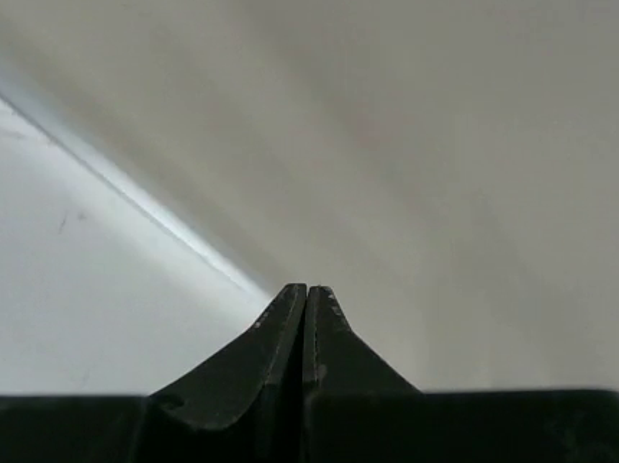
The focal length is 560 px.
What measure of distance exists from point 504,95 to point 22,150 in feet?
1.357

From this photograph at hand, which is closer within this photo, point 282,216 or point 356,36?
point 356,36

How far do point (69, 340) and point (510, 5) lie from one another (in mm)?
432

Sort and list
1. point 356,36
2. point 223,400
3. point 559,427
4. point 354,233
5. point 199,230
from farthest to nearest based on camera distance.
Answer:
point 199,230, point 354,233, point 356,36, point 223,400, point 559,427

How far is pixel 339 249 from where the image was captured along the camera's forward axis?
1.946ft

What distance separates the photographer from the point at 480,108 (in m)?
0.422

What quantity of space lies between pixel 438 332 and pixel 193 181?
340 millimetres

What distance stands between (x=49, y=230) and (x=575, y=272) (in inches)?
19.39

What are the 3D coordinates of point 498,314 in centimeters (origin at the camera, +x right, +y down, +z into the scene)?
(21.1, 9.2, 61.7)

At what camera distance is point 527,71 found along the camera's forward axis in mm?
389

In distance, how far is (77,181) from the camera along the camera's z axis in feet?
1.774

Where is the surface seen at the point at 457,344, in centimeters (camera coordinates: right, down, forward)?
(18.2, 13.9, 68.5)

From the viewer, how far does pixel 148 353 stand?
0.542 metres

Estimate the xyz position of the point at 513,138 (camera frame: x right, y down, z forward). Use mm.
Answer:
(160, -73, 435)

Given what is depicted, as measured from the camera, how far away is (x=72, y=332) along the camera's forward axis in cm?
48.9

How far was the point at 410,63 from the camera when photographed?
0.408 m

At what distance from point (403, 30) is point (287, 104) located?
116 millimetres

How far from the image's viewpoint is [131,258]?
0.562 metres

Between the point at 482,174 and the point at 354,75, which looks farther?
the point at 482,174

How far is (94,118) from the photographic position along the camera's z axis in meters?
0.527

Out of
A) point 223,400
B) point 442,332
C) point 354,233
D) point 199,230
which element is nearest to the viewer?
point 223,400

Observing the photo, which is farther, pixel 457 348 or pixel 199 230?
pixel 457 348

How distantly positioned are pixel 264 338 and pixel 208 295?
0.534 meters
